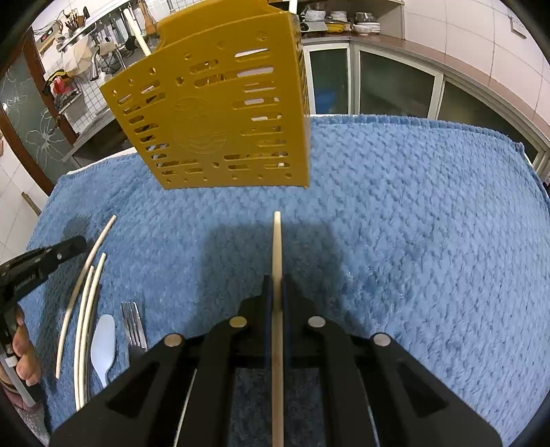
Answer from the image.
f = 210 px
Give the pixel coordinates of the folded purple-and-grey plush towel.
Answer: folded purple-and-grey plush towel not visible
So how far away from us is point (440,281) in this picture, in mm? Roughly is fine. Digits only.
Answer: 105
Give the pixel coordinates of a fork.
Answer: (134,325)
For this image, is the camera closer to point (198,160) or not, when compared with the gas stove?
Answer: not in this picture
